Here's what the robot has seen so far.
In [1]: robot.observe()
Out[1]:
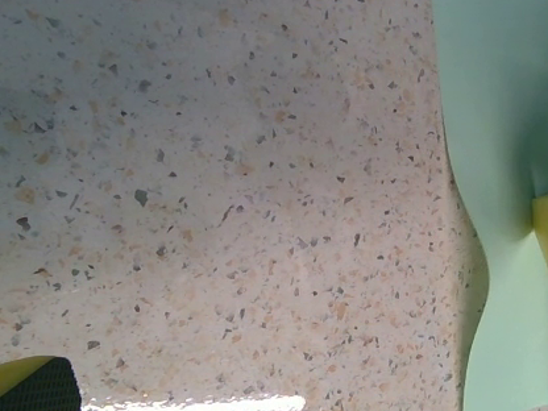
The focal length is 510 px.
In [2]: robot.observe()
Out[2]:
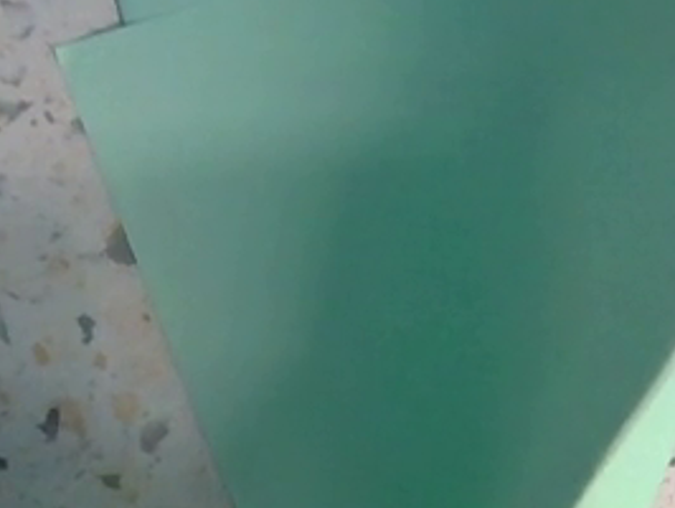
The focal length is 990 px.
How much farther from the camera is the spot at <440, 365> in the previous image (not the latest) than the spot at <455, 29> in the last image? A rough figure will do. 4 inches
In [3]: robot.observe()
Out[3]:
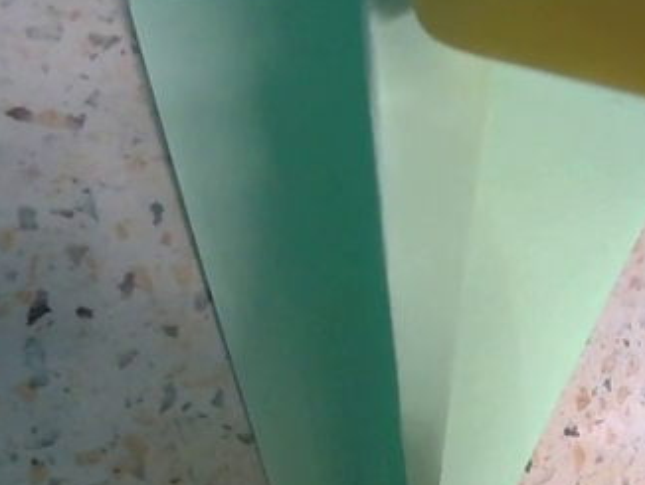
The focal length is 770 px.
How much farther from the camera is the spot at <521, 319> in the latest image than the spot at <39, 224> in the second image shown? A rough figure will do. 1 inch
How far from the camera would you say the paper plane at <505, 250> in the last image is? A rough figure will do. 4 inches
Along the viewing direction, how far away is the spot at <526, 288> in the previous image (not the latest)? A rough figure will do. 4 inches
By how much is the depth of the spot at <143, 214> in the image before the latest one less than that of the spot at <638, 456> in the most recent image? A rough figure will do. 1 inch
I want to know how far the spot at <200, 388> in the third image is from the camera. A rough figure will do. 3 inches
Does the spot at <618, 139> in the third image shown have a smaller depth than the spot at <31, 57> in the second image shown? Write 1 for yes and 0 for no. 0
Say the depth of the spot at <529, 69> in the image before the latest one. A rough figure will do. 4 inches
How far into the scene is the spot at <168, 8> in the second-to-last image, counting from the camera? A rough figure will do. 4 inches
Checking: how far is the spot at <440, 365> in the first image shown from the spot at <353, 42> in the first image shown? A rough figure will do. 5 inches
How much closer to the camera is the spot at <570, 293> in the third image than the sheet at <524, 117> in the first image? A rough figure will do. 4 inches
